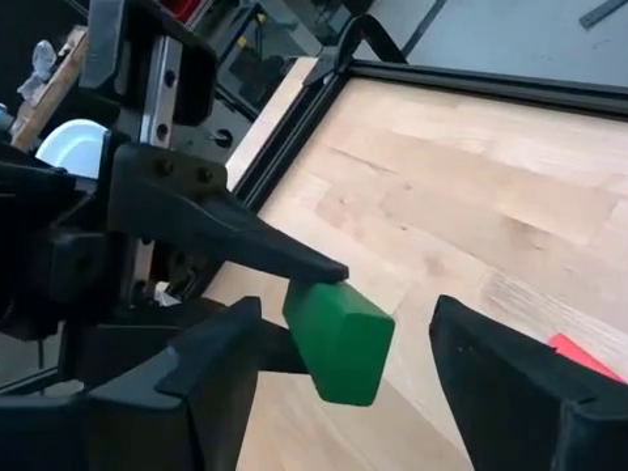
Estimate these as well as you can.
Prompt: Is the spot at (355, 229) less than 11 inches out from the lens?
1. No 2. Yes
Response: 1.

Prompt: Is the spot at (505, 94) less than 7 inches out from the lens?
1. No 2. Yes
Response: 1.

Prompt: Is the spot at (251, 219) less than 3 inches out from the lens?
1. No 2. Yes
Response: 1.

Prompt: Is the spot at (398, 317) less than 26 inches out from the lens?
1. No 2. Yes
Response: 2.

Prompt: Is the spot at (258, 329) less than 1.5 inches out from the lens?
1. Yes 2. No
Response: 2.

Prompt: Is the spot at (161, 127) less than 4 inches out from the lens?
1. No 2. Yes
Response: 1.

